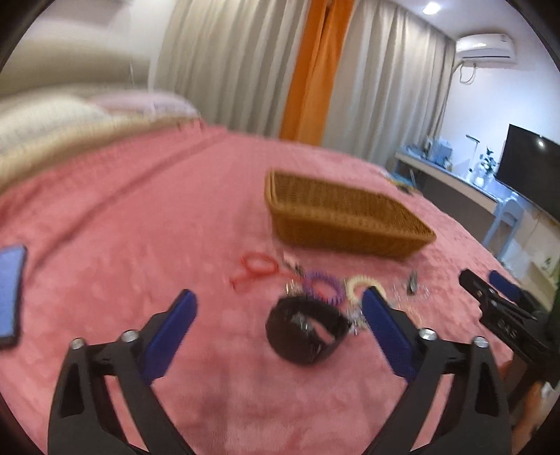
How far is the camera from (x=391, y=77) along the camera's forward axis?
5.201 ft

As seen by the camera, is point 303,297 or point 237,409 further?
point 303,297

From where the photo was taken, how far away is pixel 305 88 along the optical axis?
5.529 ft

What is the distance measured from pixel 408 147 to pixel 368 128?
0.48m

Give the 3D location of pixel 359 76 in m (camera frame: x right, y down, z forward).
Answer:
(0.795, -1.554, 1.640)

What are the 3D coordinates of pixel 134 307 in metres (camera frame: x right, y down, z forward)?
(-0.133, 0.069, 0.156)

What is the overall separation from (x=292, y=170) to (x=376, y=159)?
1790mm

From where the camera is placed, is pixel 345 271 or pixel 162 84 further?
pixel 162 84

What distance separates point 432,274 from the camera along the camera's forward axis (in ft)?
1.00

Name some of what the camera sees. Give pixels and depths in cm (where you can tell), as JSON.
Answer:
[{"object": "purple coil band", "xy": [322, 285]}, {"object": "black watch", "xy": [308, 329], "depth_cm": 14.3}, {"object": "cream coil band", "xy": [365, 282]}, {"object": "red cord bracelet", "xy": [257, 268]}, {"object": "blue phone", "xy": [11, 294]}]

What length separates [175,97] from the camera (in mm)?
991

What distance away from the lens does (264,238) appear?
305 millimetres

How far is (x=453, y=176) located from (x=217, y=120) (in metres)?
2.10

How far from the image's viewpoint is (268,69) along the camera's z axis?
1.58m

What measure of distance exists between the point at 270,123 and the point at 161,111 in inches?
50.13

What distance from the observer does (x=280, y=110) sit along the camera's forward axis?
179.0 centimetres

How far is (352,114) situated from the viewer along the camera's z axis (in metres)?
1.84
